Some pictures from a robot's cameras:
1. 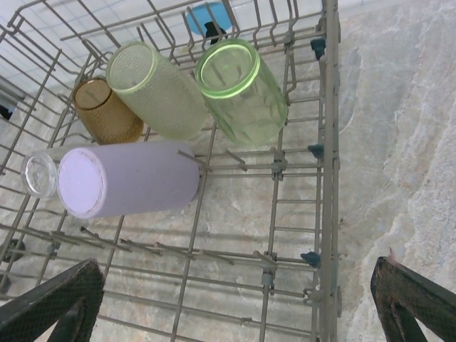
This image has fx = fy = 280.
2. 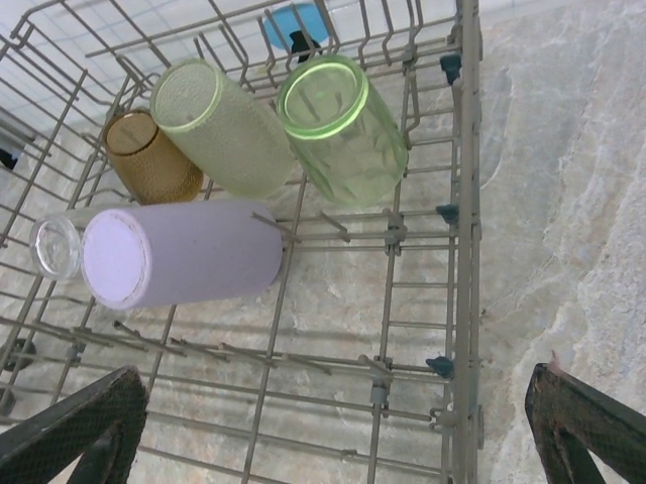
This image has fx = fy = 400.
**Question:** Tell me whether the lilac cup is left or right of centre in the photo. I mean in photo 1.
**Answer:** Left

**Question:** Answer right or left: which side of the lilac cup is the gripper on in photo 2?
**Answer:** Right

